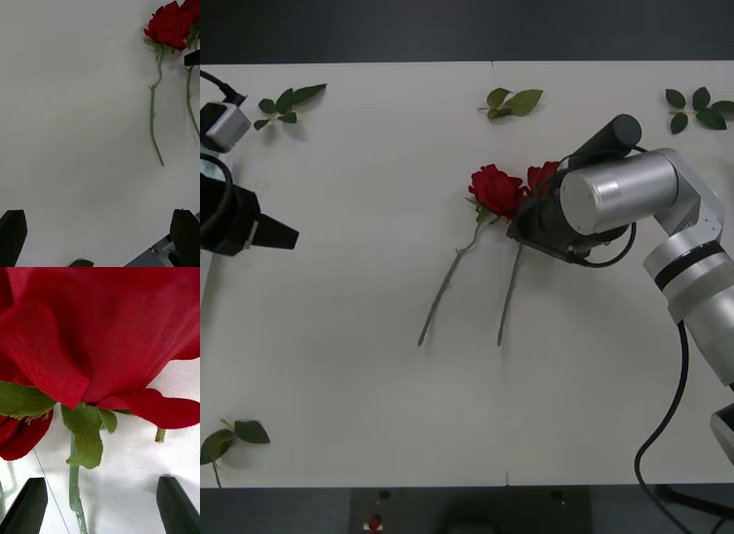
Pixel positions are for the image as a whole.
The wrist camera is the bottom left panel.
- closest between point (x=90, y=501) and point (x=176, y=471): point (x=176, y=471)
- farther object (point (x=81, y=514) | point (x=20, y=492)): point (x=81, y=514)
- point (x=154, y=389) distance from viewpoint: 9 centimeters
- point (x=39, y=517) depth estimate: 9 centimeters
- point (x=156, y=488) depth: 10 centimeters
